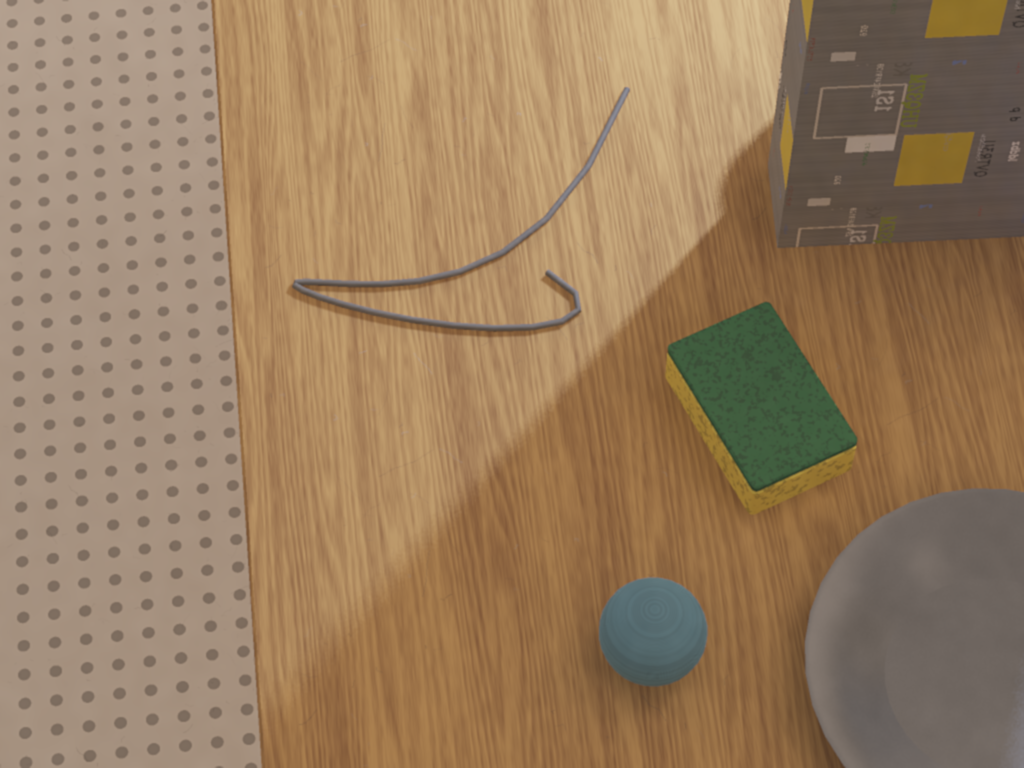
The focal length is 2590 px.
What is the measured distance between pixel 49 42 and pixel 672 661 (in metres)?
1.612

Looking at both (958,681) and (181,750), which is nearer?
(958,681)

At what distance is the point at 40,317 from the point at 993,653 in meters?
1.427

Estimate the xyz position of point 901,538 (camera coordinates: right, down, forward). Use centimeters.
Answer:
(20.9, 8.3, 138.9)

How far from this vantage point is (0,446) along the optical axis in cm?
251.2

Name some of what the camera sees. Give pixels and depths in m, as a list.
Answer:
- ball (653,631): 1.325 m

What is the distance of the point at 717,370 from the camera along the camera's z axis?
142.3 cm

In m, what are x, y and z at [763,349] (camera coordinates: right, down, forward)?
(0.139, -0.019, 1.429)

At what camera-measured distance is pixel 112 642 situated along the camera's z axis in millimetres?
2410

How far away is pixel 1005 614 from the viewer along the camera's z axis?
138.2 cm

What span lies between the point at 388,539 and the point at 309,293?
6.40 inches

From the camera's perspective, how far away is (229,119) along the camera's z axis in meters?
1.551

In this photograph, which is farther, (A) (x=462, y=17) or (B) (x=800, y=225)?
(A) (x=462, y=17)

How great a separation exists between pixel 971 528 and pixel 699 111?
31.6cm

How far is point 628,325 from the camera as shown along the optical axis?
1477mm

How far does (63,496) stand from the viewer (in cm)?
248.5

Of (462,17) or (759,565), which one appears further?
(462,17)

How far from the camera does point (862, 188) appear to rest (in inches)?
57.09
